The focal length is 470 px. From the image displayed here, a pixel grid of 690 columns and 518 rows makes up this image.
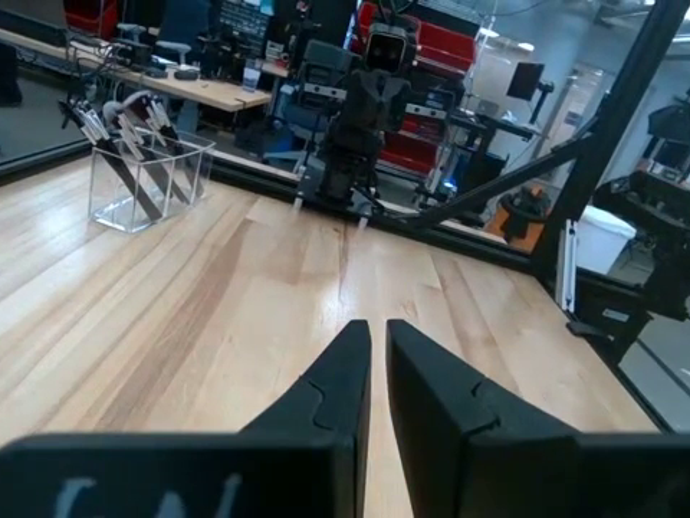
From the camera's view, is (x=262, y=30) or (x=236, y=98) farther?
(x=262, y=30)

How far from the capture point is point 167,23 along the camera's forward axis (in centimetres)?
350.3

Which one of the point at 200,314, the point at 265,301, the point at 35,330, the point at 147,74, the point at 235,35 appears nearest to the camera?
the point at 35,330

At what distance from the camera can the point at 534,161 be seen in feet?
2.367

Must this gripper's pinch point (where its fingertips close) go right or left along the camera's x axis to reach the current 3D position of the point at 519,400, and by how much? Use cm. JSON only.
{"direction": "right", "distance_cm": 1.7}

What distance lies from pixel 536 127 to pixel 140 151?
394.1 cm

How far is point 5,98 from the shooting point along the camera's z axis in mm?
2895

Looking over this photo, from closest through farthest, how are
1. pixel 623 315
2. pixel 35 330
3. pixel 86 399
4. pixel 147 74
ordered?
pixel 86 399
pixel 35 330
pixel 623 315
pixel 147 74

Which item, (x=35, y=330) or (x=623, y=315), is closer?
(x=35, y=330)

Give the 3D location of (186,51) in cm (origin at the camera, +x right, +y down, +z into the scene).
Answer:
(-111.8, -146.2, 325.9)

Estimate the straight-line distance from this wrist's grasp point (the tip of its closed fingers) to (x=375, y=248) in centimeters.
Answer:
57.1

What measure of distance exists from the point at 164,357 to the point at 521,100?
403.6 cm

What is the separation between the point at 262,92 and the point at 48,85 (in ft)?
7.495

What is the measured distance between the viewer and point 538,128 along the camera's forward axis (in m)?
3.855

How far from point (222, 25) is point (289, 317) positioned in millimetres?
3092

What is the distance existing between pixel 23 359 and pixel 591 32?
14.954ft

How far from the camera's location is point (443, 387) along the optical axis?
0.235 ft

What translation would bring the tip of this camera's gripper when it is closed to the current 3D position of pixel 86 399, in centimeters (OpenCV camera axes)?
(-17.1, 6.8, 17.9)

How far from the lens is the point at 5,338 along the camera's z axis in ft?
1.021

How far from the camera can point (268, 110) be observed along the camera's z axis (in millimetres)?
2446

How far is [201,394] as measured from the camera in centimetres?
32.1

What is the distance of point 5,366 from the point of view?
0.291 m

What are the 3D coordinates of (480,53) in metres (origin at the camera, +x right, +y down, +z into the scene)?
(1.086, -1.638, 3.736)

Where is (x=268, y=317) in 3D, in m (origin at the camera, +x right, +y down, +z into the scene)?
(-0.071, 0.054, 0.432)

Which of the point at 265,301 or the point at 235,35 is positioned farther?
the point at 235,35

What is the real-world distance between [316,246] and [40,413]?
0.392 metres

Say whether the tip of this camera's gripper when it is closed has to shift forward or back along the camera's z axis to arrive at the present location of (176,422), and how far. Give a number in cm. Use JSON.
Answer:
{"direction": "forward", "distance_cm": 18.4}
